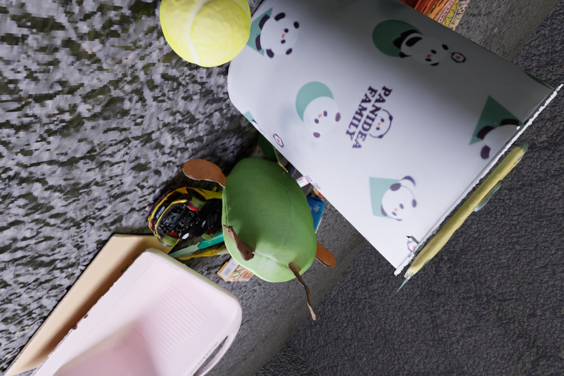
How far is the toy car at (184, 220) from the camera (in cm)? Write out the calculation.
Endpoints: (147, 216), (221, 215)
True span ≈ 9.1 cm
Apparent span = √((221 − 147)² + (216 − 215)²) = 74 px
Focal length ≈ 490 px
Depth = focal length × true span / apparent span = 490 × 9.1 / 74 = 60.3 cm
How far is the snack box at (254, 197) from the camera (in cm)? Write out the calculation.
Endpoints: (256, 157), (256, 238)
True span ≈ 12.3 cm
Apparent span = 238 − 157 = 81 px
Depth = focal length × true span / apparent span = 490 × 12.3 / 81 = 74.4 cm
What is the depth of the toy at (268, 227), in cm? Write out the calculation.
Endpoints: (231, 170), (315, 319)
True span ≈ 20.0 cm
Apparent span = √((315 − 231)² + (319 − 170)²) = 171 px
Depth = focal length × true span / apparent span = 490 × 20.0 / 171 = 57.3 cm
